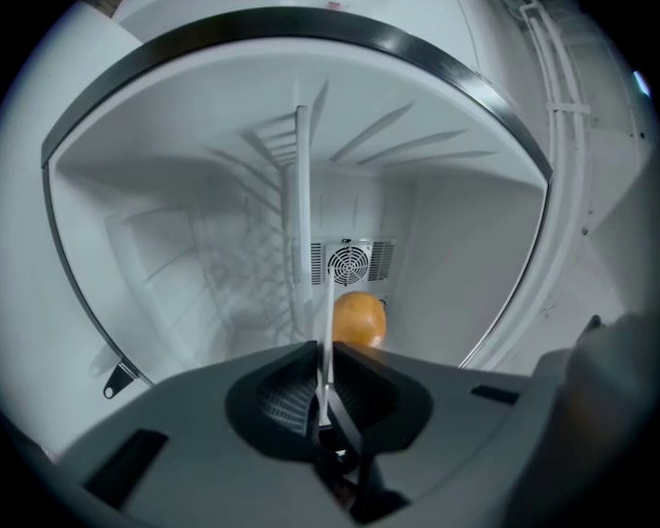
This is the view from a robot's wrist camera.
### Please tell me the depth of the surface at [292, 248] as seen from the camera. A rough figure will do.
Close to 278 millimetres.

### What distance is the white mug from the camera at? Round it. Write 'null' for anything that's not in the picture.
null

### Am I right that the surface at [204, 223] is closer to the camera than the surface at [317, 276], or not?
Yes.

### depth from camera for the round fan vent
A rough figure will do. Write 'null' for anything that's not in the picture.
It's 306 millimetres away.

